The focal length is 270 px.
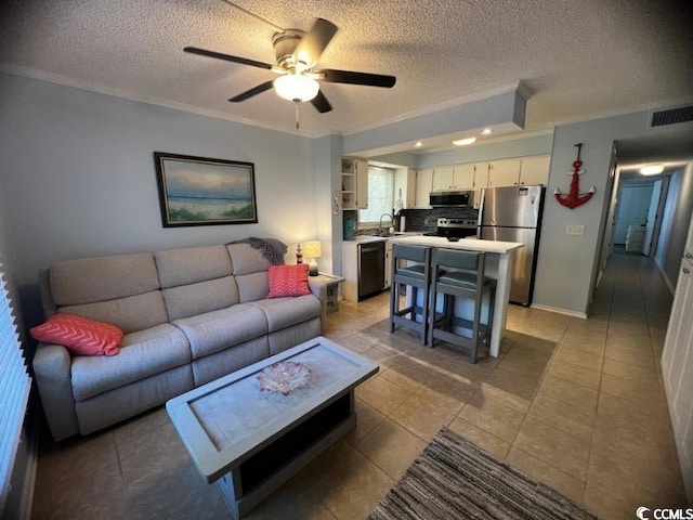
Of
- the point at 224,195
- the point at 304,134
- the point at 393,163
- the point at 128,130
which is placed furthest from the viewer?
the point at 393,163

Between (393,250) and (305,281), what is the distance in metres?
1.01

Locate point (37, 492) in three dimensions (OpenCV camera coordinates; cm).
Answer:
(-156, 117, 138)

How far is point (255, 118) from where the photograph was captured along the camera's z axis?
125 inches

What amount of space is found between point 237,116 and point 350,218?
2.02 metres

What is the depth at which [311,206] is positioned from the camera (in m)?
4.01

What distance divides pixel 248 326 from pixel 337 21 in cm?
220

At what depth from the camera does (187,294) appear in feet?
8.36

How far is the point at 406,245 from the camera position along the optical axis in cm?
284

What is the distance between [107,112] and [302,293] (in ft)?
7.64

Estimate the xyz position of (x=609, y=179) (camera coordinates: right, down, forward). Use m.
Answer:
(3.05, -0.94, 3.18)

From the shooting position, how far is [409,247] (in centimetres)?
283

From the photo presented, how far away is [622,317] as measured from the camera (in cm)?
346

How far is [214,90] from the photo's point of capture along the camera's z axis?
2408 mm

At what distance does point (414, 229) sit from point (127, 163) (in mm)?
4555

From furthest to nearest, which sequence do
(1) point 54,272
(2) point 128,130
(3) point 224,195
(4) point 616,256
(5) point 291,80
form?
1. (4) point 616,256
2. (3) point 224,195
3. (2) point 128,130
4. (1) point 54,272
5. (5) point 291,80

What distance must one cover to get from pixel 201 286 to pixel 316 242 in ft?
5.06

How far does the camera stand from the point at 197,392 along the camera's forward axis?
1505 mm

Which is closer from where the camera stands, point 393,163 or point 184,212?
point 184,212

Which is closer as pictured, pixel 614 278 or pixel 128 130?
pixel 128 130

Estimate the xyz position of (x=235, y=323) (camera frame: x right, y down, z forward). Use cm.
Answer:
(-92, 53, 228)

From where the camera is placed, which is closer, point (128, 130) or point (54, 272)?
point (54, 272)

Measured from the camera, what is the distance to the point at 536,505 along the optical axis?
1.30m
